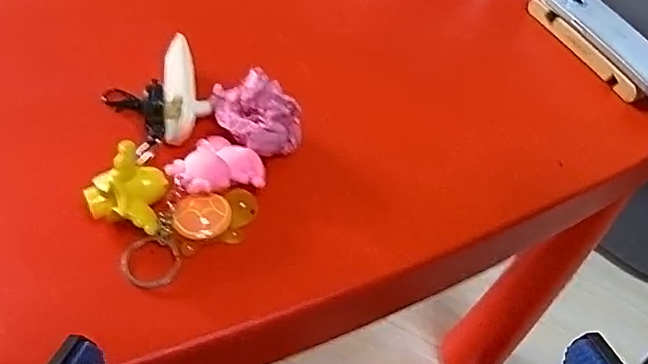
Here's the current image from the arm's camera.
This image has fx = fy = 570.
1. If the image is covered over from the top downward, is the phone hidden before the crumpled purple paper ball?
Yes.
2. Suppose a lens blur is added that grows stronger with distance from the camera. Which of the phone or the crumpled purple paper ball would be less blurred?
The crumpled purple paper ball.
3. If the only one of the phone and the crumpled purple paper ball left unmoved is the one nearest the lens, is the crumpled purple paper ball left unmoved?
Yes.
4. For someone standing opposite the camera and facing it, is the phone to their right or left of the crumpled purple paper ball?
Left.
5. Is the strip of image to the left of the phone wider than the strip to its right?
Yes.
